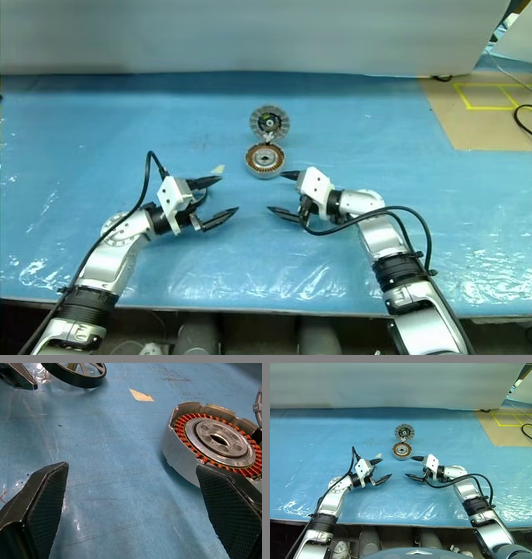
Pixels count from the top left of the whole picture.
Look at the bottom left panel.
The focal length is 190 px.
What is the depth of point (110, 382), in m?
0.279
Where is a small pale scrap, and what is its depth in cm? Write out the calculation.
Position in the image: (141, 395)
Endpoints: (131, 393), (151, 401)
Span in the image = √((151 − 131)² + (401 − 393)²) = 22 px
True span ≈ 3.1 cm
Depth = focal length × true span ÷ span in the image = 190 × 3.1 ÷ 22 = 26.8 cm
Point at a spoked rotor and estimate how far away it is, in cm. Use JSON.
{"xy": [71, 366], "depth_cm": 23.0}
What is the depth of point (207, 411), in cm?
20.1
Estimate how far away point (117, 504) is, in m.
0.149
